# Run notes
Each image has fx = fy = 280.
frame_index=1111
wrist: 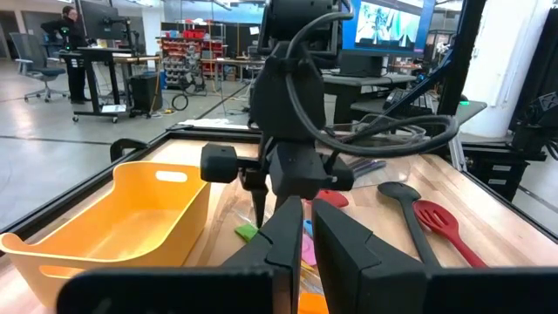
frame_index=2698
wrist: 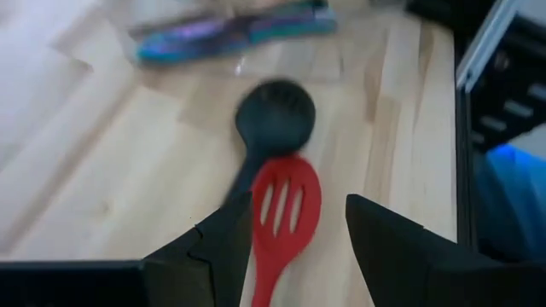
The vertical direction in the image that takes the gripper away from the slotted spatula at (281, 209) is up.
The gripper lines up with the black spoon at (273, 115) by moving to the left.
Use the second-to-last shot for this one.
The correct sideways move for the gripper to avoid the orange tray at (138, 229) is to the right.
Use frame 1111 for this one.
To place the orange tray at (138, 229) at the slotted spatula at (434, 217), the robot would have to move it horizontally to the right in the image.
